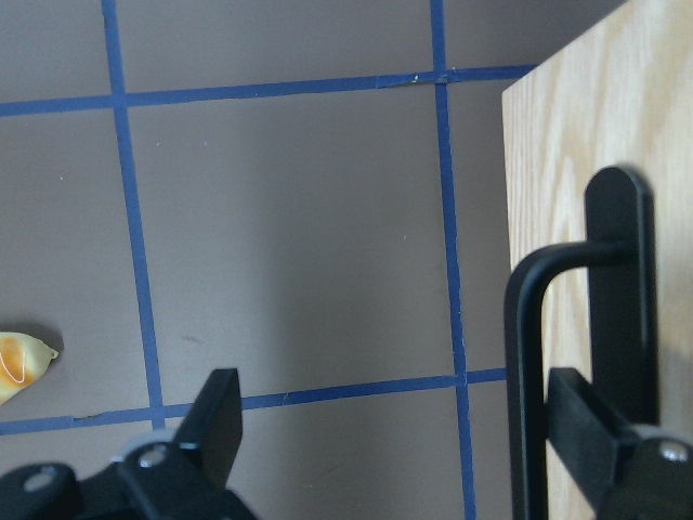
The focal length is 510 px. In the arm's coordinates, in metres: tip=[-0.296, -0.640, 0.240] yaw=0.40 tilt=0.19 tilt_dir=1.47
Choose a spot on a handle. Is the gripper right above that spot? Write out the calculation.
Handle: at (524, 325)
Where the gripper would land: (350, 296)
Error right in the picture ≈ 0.036 m
Error up in the picture ≈ 0.018 m, ignoring height (the point only appears below the landing spot because of the viewpoint)
Picture right, in the arm's axes = (cos(yaw), sin(yaw)) = (cos(0.40), sin(0.40)) = (0.921, 0.389)
Picture up, in the arm's axes = (-sin(yaw), cos(yaw)) = (-0.389, 0.921)
Move = error right × picture right + error up × picture up = 0.036 × (0.921, 0.389) + 0.018 × (-0.389, 0.921) = (0.026, 0.031) m
Target = tip + move = (-0.296, -0.640) + (0.026, 0.031) = (-0.270, -0.609) m
Distance to move = √(0.026² + 0.031²) = 0.040 m
Lined up (within 0.02 m)? 0.040 ≥ 0.02, so no
